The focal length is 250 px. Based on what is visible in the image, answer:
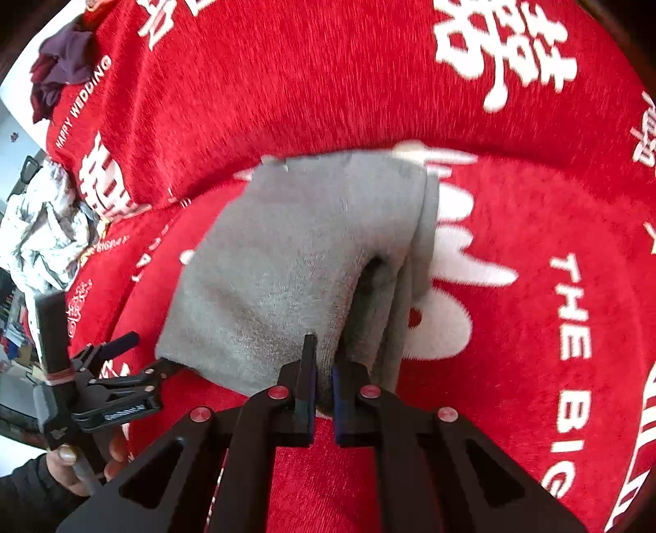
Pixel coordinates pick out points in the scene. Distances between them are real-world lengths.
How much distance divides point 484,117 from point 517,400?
269 mm

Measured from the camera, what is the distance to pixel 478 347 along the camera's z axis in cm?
14.5

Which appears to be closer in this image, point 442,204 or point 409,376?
point 409,376

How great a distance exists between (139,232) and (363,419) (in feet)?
2.113

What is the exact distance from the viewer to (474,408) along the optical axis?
12.5 cm

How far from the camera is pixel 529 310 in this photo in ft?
0.466

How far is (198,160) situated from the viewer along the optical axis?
33.4 cm

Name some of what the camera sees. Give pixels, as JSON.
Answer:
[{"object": "small garment", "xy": [295, 263]}]

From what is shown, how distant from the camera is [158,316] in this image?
0.276m

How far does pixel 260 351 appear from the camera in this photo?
5.70 inches

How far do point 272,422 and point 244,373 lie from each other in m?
0.089

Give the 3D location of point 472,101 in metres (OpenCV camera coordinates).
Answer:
(0.155, -0.184, 0.178)

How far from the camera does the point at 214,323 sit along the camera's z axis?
170mm

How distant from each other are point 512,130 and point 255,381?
351mm

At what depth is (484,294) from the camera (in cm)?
16.3

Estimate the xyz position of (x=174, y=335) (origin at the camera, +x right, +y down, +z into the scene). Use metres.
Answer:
(-0.127, 0.049, 0.187)

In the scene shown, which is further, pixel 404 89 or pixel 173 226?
pixel 173 226
